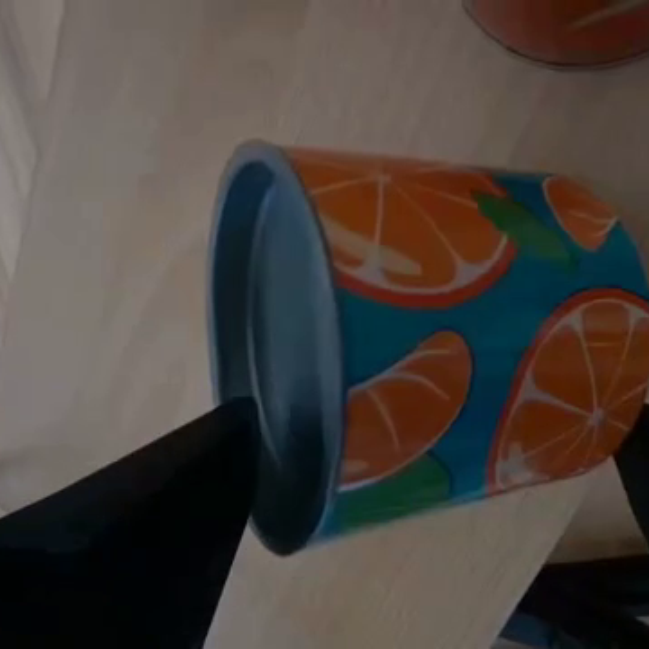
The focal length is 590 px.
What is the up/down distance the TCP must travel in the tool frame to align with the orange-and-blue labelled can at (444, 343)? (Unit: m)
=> I'd say 0.028 metres up.
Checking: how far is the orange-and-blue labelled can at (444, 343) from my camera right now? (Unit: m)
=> It's 0.076 metres away.
